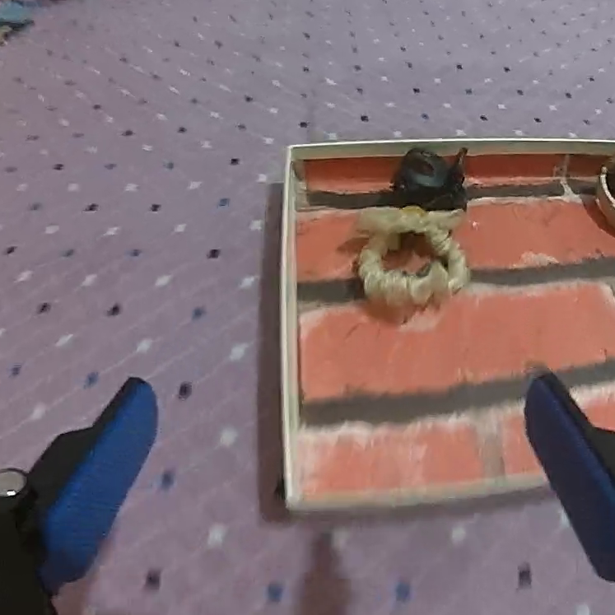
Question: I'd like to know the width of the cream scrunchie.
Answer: 0.064 metres

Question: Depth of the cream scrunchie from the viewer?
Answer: 0.297 metres

